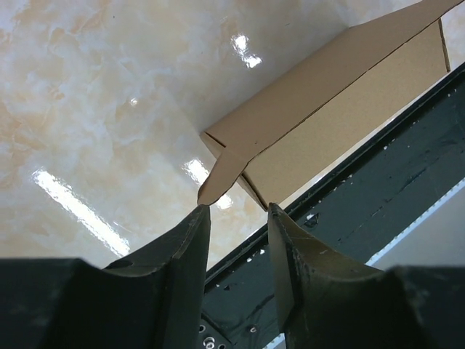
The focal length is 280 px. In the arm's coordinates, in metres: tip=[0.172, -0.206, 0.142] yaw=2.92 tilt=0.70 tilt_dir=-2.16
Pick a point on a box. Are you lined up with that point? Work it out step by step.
Box: at (341, 83)
Where the gripper would land if lowered straight down: (199, 165)
Offset right in the image ≈ 0.081 m
Offset up in the image ≈ 0.068 m
Image right, in the arm's axes = (cos(yaw), sin(yaw)) = (cos(2.92), sin(2.92)) = (-0.976, 0.220)
Image up, in the arm's axes = (-sin(yaw), cos(yaw)) = (-0.220, -0.976)
Move = offset right × image right + offset up × image up = 0.081 × (-0.976, 0.220) + 0.068 × (-0.220, -0.976) = (-0.094, -0.049) m
Target = tip + move = (0.172, -0.206) + (-0.094, -0.049) = (0.078, -0.255) m
Length of the move = √((-0.094)² + (-0.049)²) = 0.106 m
Lined up (within 0.02 m)? 0.106 ≥ 0.02, so no
